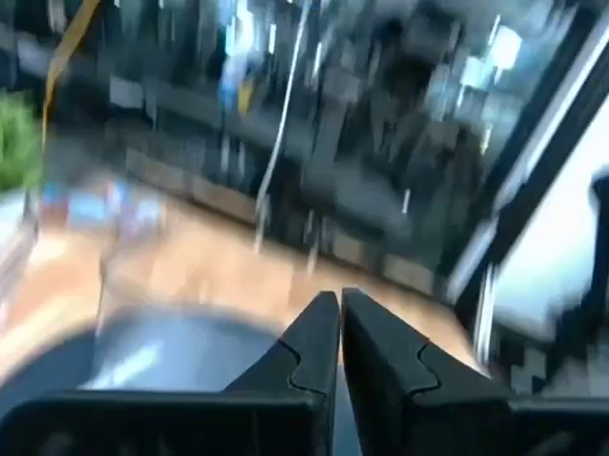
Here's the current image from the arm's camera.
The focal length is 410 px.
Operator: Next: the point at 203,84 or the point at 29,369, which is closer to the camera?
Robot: the point at 29,369
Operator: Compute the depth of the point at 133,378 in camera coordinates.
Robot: 34.7 centimeters
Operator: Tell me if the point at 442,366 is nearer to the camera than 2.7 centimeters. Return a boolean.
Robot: false
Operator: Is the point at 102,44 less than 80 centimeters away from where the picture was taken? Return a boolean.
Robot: false
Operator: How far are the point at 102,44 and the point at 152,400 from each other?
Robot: 210.7 centimeters
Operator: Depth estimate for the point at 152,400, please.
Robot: 3.4 centimeters
